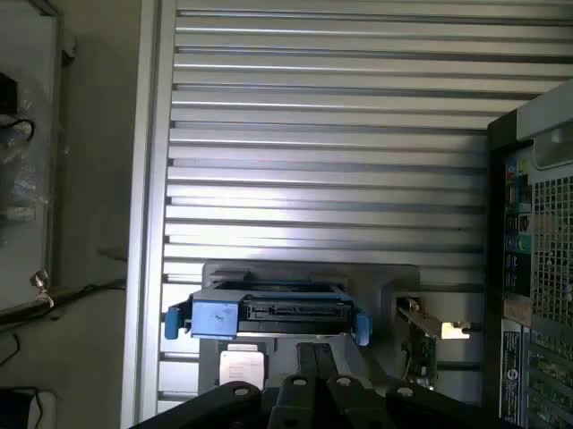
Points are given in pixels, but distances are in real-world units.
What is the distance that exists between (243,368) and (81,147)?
120.2 centimetres

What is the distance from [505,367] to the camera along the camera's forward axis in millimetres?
333

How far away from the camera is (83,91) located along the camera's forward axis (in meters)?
1.251

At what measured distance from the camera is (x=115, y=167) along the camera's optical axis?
4.040 feet

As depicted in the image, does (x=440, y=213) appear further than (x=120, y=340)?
No

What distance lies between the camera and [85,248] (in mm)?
1219

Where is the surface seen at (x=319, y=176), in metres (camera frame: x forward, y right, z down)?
(0.363, 0.034, -0.043)

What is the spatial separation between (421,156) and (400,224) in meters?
0.073

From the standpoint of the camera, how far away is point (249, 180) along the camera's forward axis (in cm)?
36.6

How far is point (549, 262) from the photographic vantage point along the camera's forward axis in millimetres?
277

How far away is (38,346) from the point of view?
1.210 metres

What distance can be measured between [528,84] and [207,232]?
36.8cm

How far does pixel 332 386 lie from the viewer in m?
0.103

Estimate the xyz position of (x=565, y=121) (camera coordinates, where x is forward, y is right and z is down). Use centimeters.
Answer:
(25.1, 20.2, -7.0)

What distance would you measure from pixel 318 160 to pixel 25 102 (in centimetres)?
116.7

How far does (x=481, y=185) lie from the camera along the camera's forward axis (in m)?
0.359

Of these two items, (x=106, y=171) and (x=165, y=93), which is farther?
(x=106, y=171)

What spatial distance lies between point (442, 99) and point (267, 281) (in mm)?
258

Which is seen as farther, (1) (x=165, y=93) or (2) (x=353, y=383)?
(1) (x=165, y=93)

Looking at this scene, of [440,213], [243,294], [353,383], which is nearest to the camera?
[353,383]

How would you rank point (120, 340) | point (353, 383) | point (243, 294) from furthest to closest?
point (120, 340) > point (243, 294) > point (353, 383)

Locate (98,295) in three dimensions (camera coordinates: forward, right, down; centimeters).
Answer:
(121.0, -64.9, 26.6)

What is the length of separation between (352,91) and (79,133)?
1.202m
